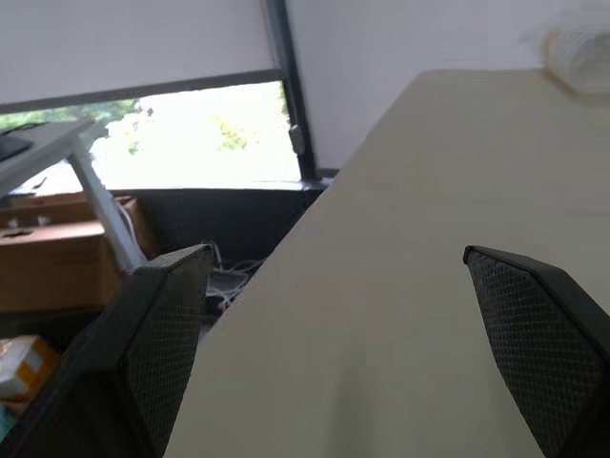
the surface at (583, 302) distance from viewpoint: 0.067 m.
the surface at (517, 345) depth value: 0.079 m.
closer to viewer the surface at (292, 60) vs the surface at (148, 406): The surface at (148, 406).
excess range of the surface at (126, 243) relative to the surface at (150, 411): 1.040 m.
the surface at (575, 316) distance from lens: 0.064 m.
